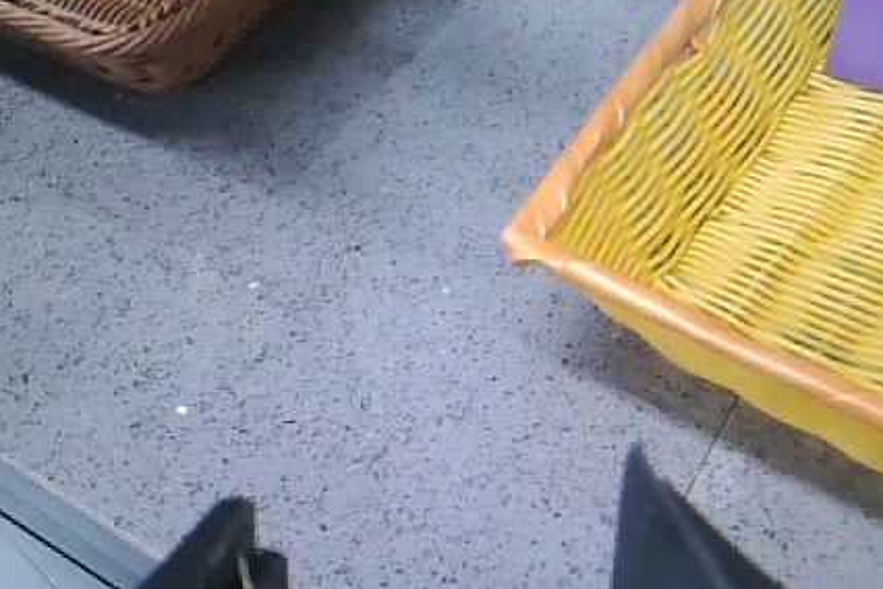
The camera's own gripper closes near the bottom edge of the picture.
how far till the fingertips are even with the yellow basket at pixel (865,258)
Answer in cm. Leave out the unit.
28.1

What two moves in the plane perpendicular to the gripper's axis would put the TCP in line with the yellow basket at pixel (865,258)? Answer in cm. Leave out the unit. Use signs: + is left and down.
(-16.7, 5.9)

